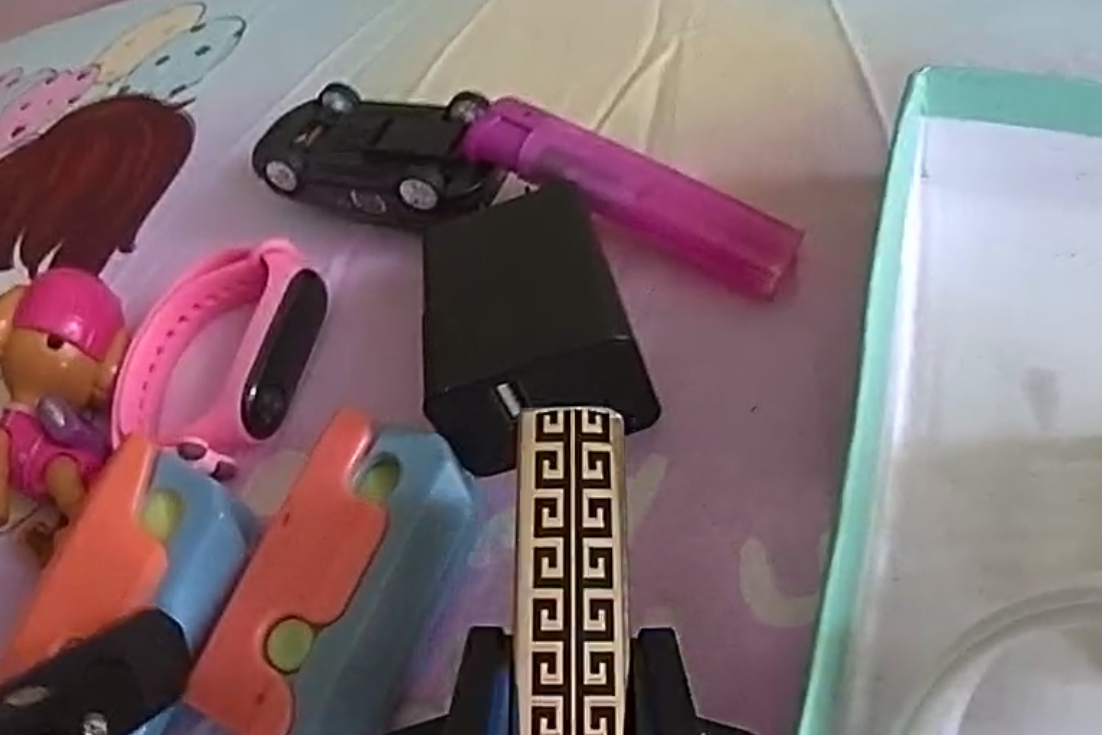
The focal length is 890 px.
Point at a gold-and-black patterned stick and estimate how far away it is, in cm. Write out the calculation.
Location: (571, 617)
Edges: (516, 693), (625, 693)
Apparent size = 625 − 516 = 109 px
Actual size ≈ 1.4 cm
Distance = focal length × actual size ÷ apparent size = 890 × 1.4 ÷ 109 = 11.4 cm
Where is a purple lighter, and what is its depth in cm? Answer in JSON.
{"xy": [731, 241], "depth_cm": 18.9}
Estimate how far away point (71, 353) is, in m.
0.204
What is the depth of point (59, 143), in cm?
31.0
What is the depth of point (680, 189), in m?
0.194
